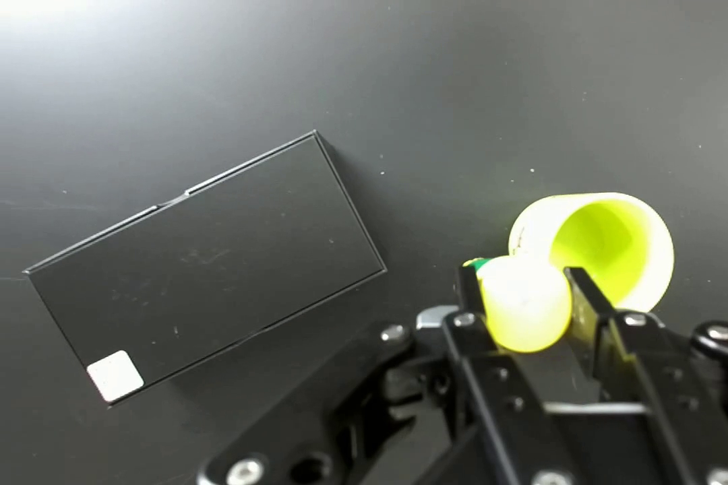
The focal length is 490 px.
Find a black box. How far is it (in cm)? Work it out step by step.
Pixel: (208, 270)
Edges: (65, 338), (350, 199)
Size in pixels = sqrt((350 - 65)**2 + (338 - 199)**2) = 317 px
Actual size ~ 19.7 cm
Distance from the camera = focal length * actual size / size in pixels = 490 * 19.7 / 317 = 30.5 cm
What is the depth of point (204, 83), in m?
0.374
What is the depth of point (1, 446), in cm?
38.9
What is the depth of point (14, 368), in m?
0.384
